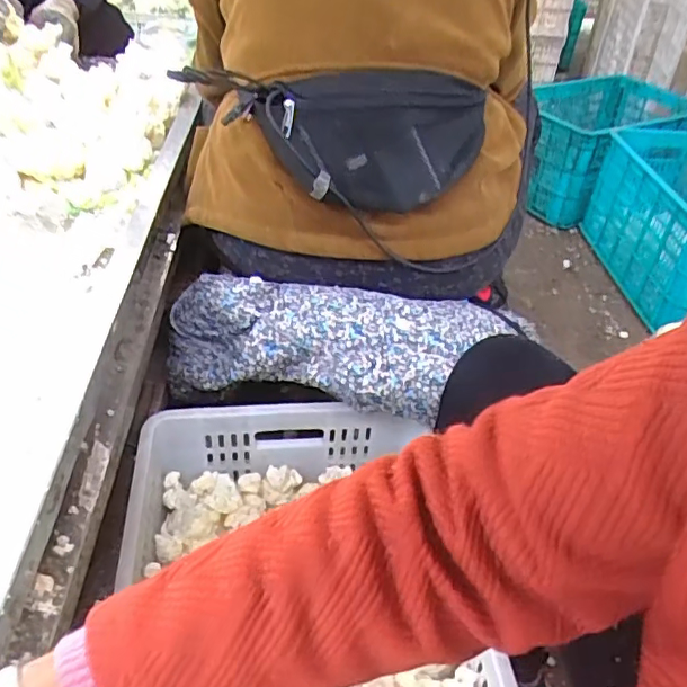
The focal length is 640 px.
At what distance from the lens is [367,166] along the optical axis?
2.289ft

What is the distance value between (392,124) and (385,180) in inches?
2.37

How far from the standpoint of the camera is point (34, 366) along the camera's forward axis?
63.9 cm

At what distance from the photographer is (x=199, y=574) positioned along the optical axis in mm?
279

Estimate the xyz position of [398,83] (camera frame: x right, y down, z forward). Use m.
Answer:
(0.057, -0.272, 0.666)

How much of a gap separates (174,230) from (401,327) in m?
0.357

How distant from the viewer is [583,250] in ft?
5.634

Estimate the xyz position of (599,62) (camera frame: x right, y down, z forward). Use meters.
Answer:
(0.920, -1.009, 2.282)

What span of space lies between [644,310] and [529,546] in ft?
4.789

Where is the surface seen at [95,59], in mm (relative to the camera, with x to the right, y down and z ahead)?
(-549, -629, 1406)

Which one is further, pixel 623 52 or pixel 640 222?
pixel 623 52

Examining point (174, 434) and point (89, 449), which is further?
point (174, 434)

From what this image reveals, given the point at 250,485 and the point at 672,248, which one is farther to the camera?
the point at 672,248

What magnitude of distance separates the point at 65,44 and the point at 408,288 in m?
1.068

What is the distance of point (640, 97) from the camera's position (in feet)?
6.502

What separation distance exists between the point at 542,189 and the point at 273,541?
5.707ft

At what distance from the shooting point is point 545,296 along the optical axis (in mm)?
1573

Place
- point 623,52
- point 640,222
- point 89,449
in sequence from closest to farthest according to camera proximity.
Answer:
1. point 89,449
2. point 640,222
3. point 623,52

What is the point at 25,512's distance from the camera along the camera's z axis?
45.5 centimetres

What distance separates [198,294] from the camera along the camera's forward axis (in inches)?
31.18

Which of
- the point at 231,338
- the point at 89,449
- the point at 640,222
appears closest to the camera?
the point at 89,449

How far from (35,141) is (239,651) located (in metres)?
1.016

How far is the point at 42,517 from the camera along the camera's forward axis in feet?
1.455
